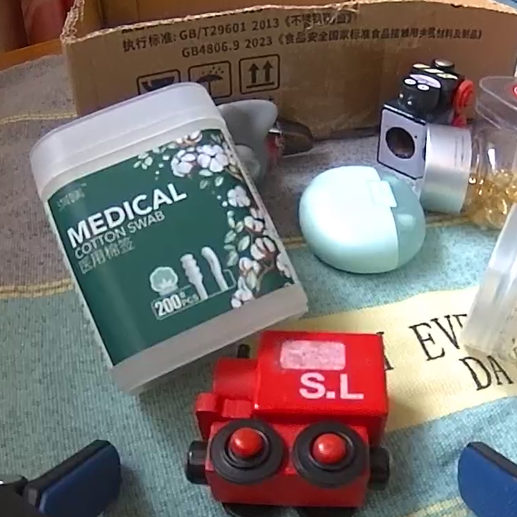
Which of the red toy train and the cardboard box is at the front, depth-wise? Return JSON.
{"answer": "red toy train"}
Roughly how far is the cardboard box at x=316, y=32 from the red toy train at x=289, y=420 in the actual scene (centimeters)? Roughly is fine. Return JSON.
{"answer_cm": 18}
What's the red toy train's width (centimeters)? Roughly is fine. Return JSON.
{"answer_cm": 5}
